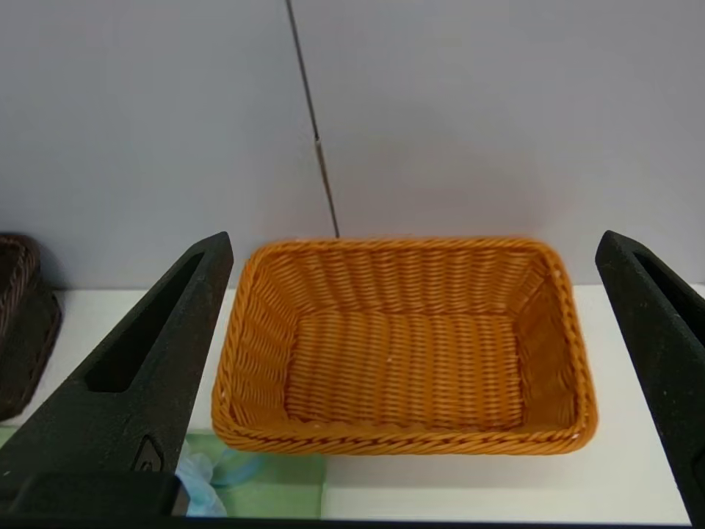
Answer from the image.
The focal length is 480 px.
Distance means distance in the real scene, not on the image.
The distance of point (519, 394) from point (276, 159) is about 30 cm.
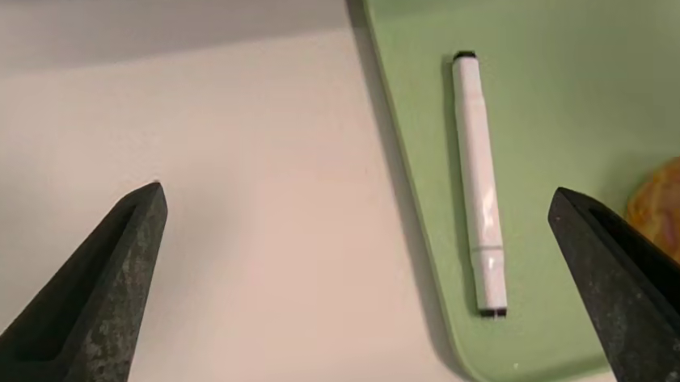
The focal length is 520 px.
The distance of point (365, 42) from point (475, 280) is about 15 cm.
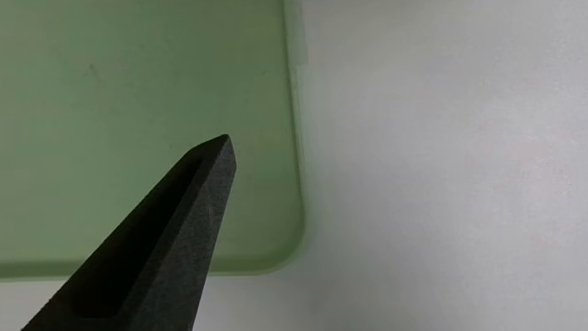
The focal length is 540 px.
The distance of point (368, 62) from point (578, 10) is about 11 cm.
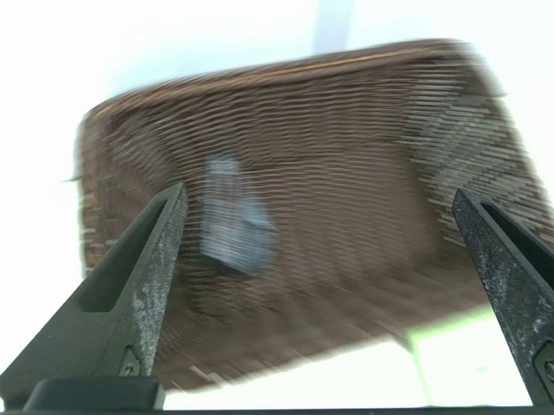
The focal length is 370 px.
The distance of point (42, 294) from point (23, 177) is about 11 cm.
